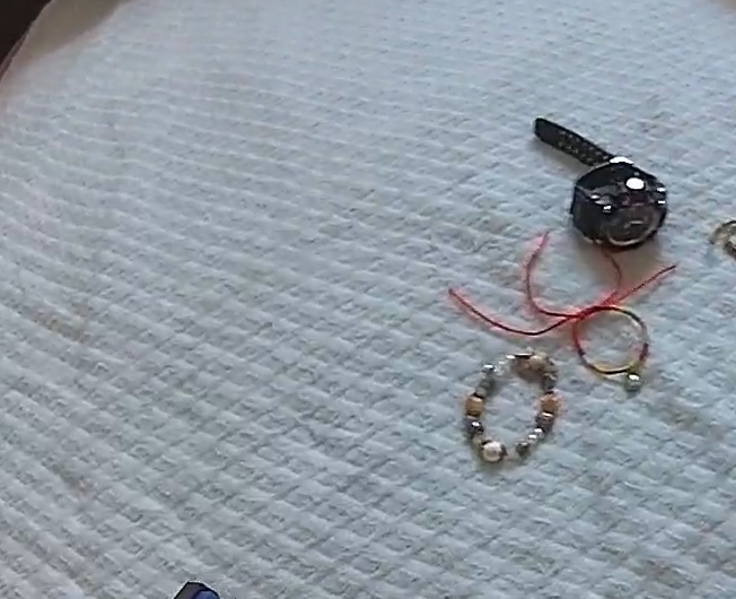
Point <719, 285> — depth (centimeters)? Approx. 42.9 centimeters.
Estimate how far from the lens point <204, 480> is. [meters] Approx. 0.419 meters.
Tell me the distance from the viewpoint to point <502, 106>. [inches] Approx. 22.0 inches.
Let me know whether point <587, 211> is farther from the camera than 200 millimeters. Yes.
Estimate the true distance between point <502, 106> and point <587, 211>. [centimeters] Approx. 15.2 centimeters.
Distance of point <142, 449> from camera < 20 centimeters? No.
